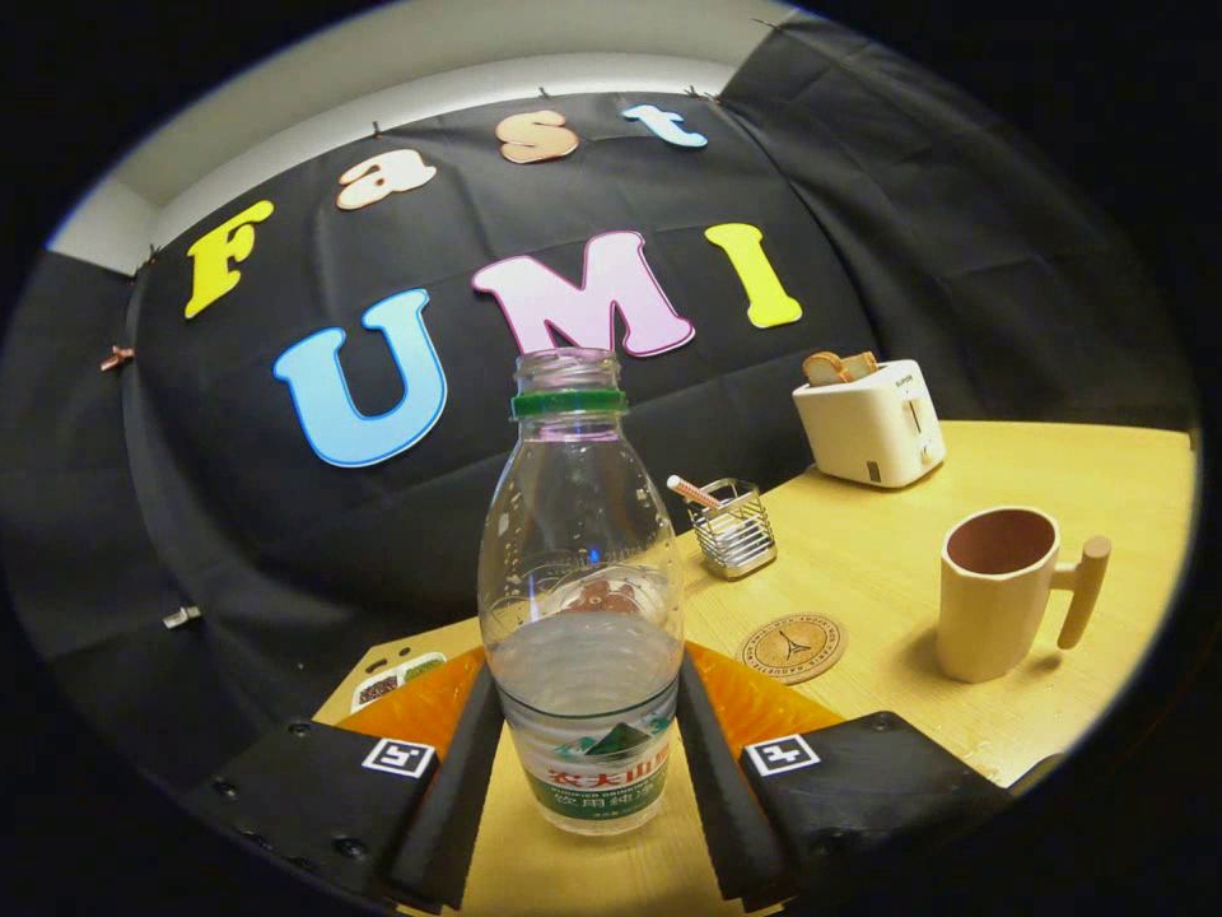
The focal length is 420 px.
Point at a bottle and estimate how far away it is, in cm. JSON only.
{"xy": [577, 552], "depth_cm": 9.8}
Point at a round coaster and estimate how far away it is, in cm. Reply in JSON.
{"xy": [792, 651], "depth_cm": 27.6}
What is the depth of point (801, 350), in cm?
77.0
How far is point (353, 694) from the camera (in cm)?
44.3
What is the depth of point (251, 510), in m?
0.566
